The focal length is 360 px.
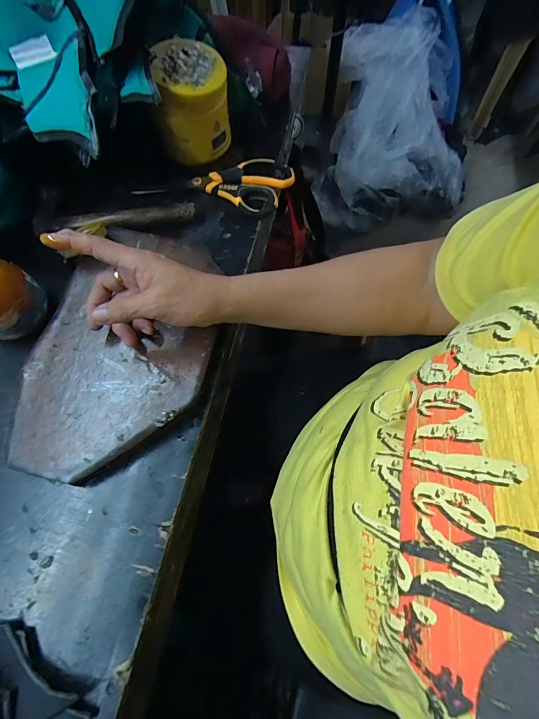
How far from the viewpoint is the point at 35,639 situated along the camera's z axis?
0.281 m

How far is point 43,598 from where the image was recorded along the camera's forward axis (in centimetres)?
29.0

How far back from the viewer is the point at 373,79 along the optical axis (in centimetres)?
127.4

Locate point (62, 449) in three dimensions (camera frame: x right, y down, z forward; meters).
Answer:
(-0.184, 0.079, 0.319)

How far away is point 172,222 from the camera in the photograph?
0.430 m

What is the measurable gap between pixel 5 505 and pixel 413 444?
1.135 feet

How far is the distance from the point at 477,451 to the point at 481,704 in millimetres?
104

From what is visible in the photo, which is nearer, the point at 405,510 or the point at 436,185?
the point at 405,510

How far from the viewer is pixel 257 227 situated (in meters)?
0.442

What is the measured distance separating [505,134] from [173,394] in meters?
1.769

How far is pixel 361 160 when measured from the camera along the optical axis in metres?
1.250

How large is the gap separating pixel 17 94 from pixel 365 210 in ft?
3.688

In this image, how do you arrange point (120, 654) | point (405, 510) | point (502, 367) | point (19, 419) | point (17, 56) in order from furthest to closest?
point (17, 56) → point (19, 419) → point (120, 654) → point (405, 510) → point (502, 367)

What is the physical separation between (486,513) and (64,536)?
0.321m

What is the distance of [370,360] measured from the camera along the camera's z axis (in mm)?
487

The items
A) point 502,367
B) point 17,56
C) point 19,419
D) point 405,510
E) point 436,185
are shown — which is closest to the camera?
point 502,367

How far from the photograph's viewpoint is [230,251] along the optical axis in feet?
1.401

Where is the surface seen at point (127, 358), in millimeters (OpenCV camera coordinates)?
(-140, -1, 355)

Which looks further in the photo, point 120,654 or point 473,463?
point 120,654

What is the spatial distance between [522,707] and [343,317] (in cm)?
27.2

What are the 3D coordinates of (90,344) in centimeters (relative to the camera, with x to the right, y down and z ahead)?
(-17.9, -1.5, 36.1)

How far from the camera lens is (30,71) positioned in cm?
38.3

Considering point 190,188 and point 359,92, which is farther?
point 359,92
